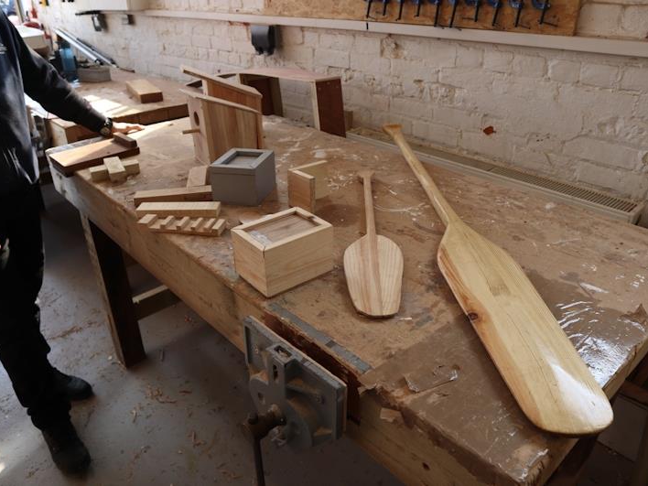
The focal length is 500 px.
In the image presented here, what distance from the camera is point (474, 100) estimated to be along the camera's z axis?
79.3 inches

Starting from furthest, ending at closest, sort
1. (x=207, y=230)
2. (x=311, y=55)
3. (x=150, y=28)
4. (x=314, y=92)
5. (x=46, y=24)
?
(x=46, y=24), (x=150, y=28), (x=311, y=55), (x=314, y=92), (x=207, y=230)

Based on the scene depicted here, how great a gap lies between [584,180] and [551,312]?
43.5 inches

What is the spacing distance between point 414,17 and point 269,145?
82 cm

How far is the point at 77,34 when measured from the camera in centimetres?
458

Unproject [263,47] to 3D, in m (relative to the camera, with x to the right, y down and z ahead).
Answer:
(-0.33, -1.06, 2.72)

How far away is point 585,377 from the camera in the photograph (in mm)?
745

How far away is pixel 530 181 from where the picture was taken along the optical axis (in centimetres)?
186

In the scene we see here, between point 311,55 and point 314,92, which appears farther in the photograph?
point 311,55

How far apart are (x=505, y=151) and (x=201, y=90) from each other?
52.0 inches

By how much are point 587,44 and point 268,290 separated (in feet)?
4.50

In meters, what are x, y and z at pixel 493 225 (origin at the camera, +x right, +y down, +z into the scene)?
(0.42, -0.04, 1.25)

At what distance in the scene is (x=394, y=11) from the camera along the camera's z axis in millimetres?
2108

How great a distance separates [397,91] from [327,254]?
146 centimetres

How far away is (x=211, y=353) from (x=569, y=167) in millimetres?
1643

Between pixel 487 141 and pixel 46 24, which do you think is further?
pixel 46 24

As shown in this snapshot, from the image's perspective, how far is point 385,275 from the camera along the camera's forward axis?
3.30 ft

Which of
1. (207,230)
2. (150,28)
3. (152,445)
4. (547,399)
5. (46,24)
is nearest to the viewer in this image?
(547,399)

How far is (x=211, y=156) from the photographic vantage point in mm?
1585

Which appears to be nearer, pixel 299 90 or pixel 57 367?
pixel 57 367

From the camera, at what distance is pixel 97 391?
2.02 m

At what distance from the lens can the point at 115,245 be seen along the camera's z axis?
1.91 m

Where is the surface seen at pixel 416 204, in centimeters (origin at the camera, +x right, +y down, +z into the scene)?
(25, -10, 136)
